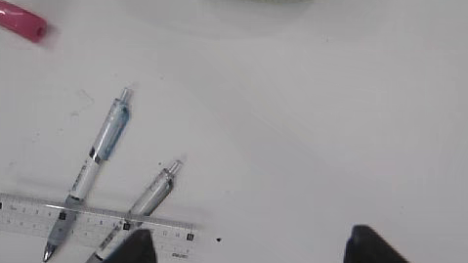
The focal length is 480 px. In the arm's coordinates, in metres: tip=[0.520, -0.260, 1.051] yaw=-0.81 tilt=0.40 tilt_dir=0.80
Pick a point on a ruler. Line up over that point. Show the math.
Ruler: at (23, 215)
Going straight down, the gripper lands at: (247, 163)
Error right in the picture ≈ -0.173 m
Error up in the picture ≈ -0.038 m
Picture right, in the arm's axes = (cos(yaw), sin(yaw)) = (cos(-0.81), sin(-0.81)) = (0.689, -0.724)
Picture up, in the arm's axes = (-sin(yaw), cos(yaw)) = (0.724, 0.689)
Move = error right × picture right + error up × picture up = -0.173 × (0.689, -0.724) + (-0.038) × (0.724, 0.689) = (-0.147, 0.099) m
Target = tip + move = (0.520, -0.260) + (-0.147, 0.099) = (0.373, -0.161) m
Length of the move = √((-0.147)² + 0.099²) = 0.177 m
Already lined up (within 0.02 m)? 0.177 ≥ 0.02, so no
